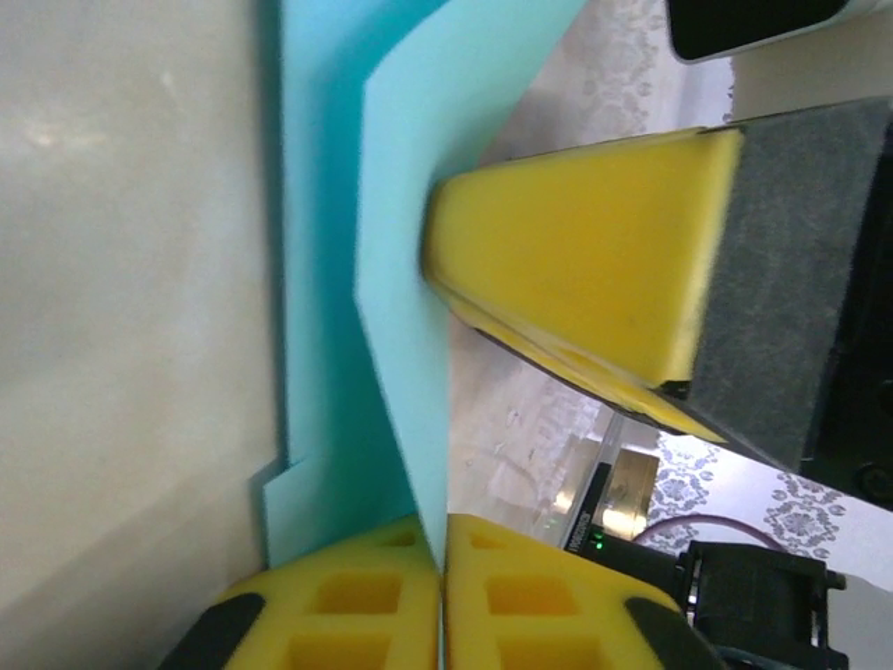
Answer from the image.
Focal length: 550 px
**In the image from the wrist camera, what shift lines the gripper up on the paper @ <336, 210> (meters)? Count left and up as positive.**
(0.013, 0.057)

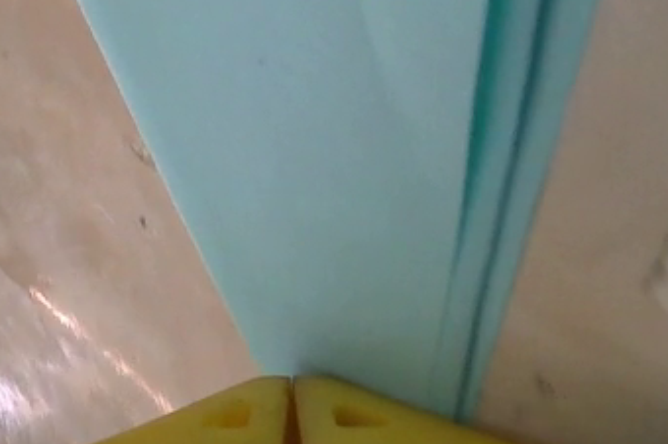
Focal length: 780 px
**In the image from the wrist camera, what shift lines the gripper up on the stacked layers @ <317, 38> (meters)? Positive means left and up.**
(-0.001, 0.046)

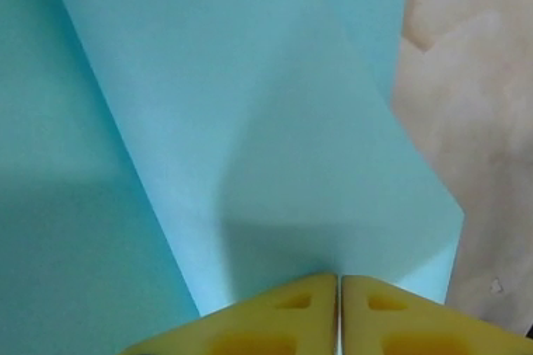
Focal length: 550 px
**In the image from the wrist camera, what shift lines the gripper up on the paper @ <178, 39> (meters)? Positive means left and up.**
(0.022, 0.047)

